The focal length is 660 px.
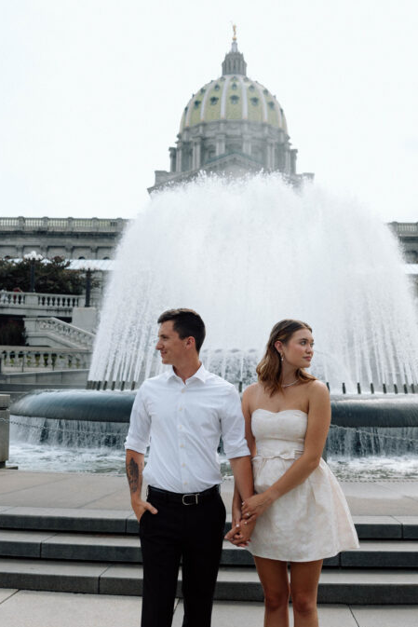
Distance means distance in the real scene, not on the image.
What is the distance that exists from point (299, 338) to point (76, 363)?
27.5 m

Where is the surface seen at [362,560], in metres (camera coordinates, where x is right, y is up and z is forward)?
(1.23, -1.98, 5.30)

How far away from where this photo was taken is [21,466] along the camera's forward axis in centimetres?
1032

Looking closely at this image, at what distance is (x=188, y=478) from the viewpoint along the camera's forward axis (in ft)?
10.5

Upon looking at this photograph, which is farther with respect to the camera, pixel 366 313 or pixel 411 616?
pixel 366 313

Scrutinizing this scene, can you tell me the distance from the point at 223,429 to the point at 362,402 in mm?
8969

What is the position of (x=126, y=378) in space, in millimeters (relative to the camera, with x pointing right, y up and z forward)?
(-2476, -1948, 19646)

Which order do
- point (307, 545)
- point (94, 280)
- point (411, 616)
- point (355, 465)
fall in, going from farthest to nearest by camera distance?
point (94, 280) → point (355, 465) → point (411, 616) → point (307, 545)

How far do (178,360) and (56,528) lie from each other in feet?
10.7

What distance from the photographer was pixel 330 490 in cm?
335

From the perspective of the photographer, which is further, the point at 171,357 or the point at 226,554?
the point at 226,554

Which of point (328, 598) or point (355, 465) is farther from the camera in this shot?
point (355, 465)

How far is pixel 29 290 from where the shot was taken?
57.9m

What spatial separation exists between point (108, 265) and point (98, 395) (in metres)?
56.7

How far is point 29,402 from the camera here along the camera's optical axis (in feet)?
44.4

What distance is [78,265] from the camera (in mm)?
72088

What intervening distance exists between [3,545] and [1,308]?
4374 cm

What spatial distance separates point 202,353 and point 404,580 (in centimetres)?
1124

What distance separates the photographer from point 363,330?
67.3 feet

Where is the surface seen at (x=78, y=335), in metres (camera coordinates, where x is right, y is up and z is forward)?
(-7.46, -1.28, 37.61)

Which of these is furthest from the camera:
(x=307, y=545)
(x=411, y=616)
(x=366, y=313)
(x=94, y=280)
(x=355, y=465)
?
(x=94, y=280)

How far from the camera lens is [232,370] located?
15.3 meters

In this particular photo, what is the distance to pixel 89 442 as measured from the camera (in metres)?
12.0
